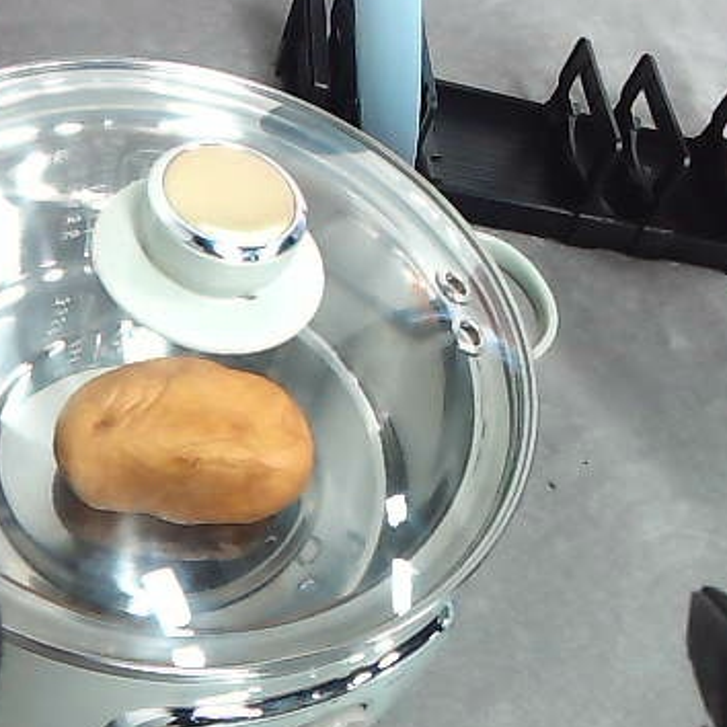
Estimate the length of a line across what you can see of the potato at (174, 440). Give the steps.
Actual size ≈ 9.3 cm
Opposite edges: (56, 440), (313, 440)
Size in the image = 313 − 56 = 257 px
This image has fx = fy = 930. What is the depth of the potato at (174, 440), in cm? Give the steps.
Distance = focal length × actual size ÷ size in the image = 930 × 9.3 ÷ 257 = 33.7 cm
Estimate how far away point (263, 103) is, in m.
0.38
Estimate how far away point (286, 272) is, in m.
0.28
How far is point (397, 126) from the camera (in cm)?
48.5
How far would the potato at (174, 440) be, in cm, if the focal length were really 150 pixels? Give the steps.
Distance = focal length × actual size ÷ size in the image = 150 × 9.3 ÷ 257 = 5.4 cm
